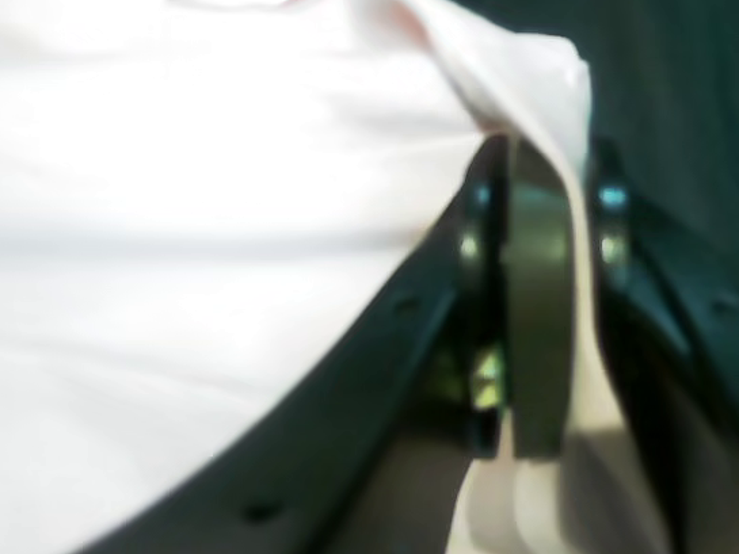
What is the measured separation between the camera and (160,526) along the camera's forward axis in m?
0.062

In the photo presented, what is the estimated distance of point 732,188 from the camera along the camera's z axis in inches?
6.99

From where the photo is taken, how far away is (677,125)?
0.609 feet

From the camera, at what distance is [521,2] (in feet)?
0.695

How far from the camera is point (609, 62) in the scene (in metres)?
0.197

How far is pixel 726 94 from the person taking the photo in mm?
182

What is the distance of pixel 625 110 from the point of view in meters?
0.192
